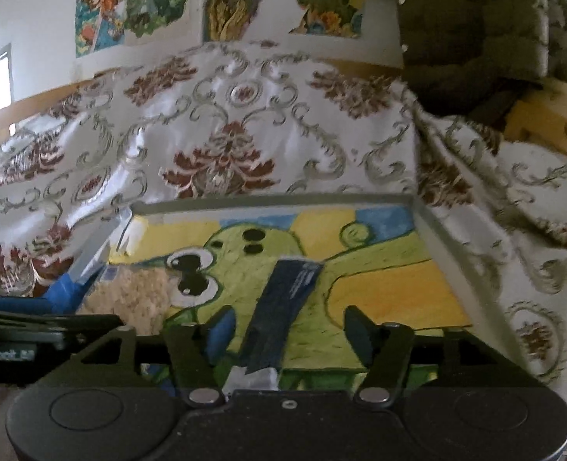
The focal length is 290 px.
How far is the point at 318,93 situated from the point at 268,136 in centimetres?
14.2

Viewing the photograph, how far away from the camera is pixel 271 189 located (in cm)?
39.6

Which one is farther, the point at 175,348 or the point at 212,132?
the point at 212,132

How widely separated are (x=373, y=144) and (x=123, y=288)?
15.96 inches

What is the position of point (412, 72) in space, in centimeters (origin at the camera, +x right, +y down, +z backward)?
(32.2, -40.4, -60.3)

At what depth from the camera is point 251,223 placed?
1.081 ft

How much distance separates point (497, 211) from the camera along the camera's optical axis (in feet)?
1.03

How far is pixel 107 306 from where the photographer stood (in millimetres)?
196

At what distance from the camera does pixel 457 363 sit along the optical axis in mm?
61

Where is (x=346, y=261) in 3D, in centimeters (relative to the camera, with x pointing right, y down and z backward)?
(6.0, 2.9, -27.1)

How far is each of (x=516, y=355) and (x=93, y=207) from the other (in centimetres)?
47.7

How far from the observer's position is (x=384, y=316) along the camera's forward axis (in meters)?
0.21

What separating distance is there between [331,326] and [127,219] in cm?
26.7

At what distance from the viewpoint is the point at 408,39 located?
0.57 meters

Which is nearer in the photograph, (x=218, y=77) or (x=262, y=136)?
(x=262, y=136)

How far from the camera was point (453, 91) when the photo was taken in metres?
0.51

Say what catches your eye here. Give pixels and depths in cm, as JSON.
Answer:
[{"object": "dark blue snack bar", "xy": [282, 312], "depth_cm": 20.1}, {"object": "beige packet", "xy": [131, 296], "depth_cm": 20.8}]

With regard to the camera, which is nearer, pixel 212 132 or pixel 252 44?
pixel 212 132
